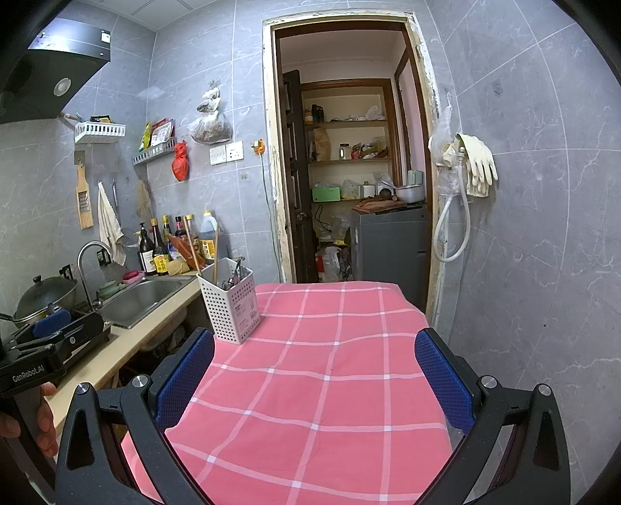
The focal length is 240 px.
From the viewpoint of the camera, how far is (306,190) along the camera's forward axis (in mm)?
1848

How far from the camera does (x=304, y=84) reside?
182.2 centimetres

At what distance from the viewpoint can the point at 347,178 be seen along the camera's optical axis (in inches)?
87.82

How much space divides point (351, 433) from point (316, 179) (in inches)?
89.18

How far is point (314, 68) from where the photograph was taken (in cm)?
176.0

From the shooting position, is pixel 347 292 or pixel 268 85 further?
pixel 268 85

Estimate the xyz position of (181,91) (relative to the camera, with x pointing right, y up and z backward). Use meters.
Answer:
(-0.685, 0.898, -0.873)

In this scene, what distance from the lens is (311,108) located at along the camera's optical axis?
6.473ft

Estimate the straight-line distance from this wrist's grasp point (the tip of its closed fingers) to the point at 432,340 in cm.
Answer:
6.4

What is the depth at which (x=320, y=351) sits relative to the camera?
45.3 cm

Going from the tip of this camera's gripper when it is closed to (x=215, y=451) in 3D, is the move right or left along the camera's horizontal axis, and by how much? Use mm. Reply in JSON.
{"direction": "left", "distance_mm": 127}

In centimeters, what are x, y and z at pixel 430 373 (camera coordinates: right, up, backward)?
(5.3, -5.0, -8.9)

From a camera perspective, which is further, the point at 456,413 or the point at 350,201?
the point at 350,201

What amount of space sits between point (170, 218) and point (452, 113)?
1465 mm

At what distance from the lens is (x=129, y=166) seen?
89.3 centimetres

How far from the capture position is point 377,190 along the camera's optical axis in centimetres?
205.2

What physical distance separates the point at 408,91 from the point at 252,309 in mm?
1917

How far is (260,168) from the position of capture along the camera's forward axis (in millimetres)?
975

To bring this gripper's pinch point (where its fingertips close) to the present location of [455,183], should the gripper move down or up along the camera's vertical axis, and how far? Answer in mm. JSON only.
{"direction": "up", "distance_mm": 332}

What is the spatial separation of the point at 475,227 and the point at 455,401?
987 mm

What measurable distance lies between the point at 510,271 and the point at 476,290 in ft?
0.854

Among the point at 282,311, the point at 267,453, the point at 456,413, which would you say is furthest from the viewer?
the point at 282,311

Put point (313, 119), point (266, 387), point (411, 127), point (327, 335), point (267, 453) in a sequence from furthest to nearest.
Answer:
point (313, 119), point (411, 127), point (327, 335), point (266, 387), point (267, 453)

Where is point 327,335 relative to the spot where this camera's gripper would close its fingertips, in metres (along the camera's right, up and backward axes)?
(0.033, -0.124, -0.378)

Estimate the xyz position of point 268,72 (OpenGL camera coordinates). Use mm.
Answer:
(-198, 862, -824)

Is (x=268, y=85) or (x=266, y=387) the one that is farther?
(x=268, y=85)

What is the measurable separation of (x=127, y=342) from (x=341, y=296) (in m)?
0.608
